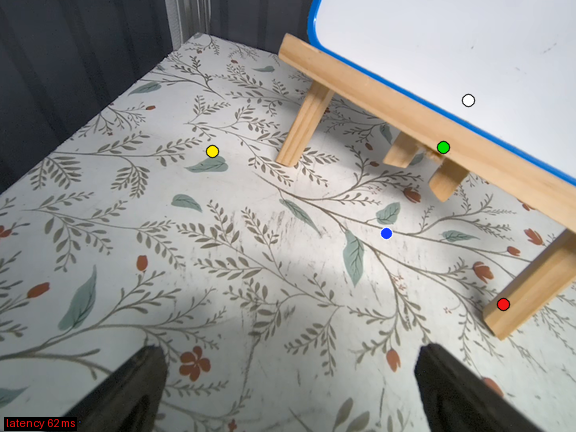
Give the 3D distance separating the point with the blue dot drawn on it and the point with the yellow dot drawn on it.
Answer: 15.2 cm
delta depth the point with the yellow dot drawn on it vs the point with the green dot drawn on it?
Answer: 7.8 cm
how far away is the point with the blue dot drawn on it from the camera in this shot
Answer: 20.0 cm
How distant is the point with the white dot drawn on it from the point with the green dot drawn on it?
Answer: 2.6 cm
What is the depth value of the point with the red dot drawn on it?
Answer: 15.8 cm
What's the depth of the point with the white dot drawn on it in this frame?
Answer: 14.0 cm
